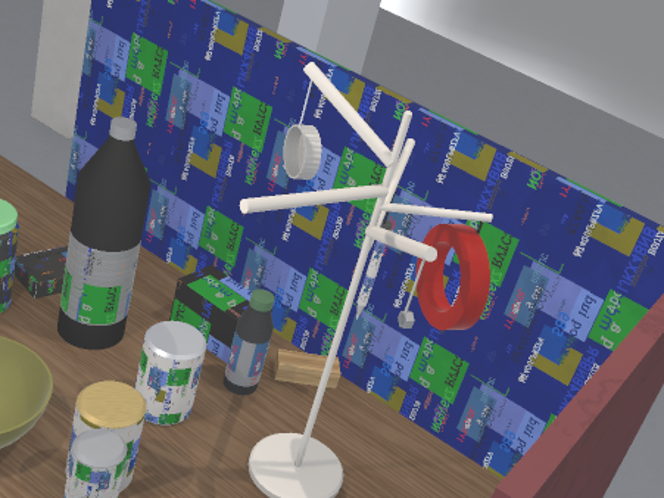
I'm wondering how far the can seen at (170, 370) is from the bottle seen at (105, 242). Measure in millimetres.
Close to 181 mm.
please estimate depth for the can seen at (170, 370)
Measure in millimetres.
That's 1174 mm.
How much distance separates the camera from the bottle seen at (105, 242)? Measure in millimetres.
Somewhere near 1223 mm.
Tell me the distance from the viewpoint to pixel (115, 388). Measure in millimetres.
About 1094 mm.
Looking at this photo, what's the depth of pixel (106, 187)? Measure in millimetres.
Depth: 1189 mm.
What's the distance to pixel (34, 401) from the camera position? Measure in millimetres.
I'd say 1159 mm.
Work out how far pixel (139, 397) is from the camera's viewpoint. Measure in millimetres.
That's 1091 mm.
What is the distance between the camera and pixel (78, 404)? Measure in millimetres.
Depth: 1062 mm.
